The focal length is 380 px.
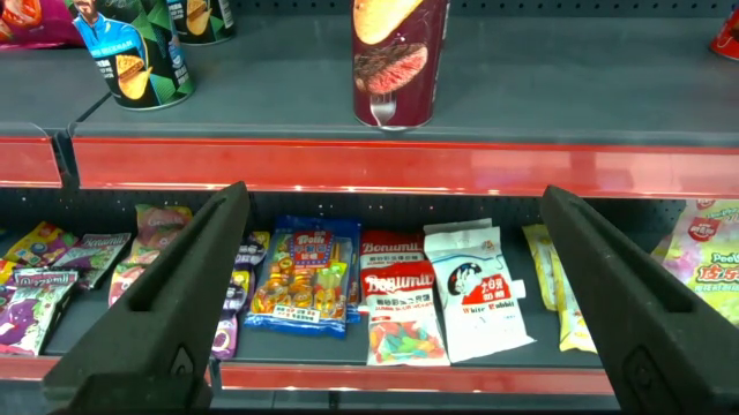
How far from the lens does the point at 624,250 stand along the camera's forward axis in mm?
92

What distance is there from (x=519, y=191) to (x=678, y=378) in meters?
0.230

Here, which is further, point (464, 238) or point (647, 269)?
point (464, 238)

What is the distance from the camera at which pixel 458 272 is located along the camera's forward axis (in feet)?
2.089

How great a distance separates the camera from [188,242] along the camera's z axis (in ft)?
0.305

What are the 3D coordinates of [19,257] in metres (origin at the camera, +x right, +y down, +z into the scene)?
(-0.670, 0.079, 0.719)

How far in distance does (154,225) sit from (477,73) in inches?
27.49

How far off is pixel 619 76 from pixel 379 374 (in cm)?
49.1

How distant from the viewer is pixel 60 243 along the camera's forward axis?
2.482ft

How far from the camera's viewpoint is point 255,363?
1.888 ft

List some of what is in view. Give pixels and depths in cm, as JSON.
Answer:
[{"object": "snack bags", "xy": [393, 293], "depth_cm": 61.7}]

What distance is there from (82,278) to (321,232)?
1.448ft

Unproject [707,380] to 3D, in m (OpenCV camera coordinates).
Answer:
(0.057, 0.028, 0.063)

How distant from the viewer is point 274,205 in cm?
74.6

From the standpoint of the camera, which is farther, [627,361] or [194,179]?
[194,179]

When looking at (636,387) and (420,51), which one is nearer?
(636,387)

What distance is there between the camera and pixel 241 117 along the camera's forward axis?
0.987ft

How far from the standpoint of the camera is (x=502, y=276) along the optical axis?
63.5 centimetres
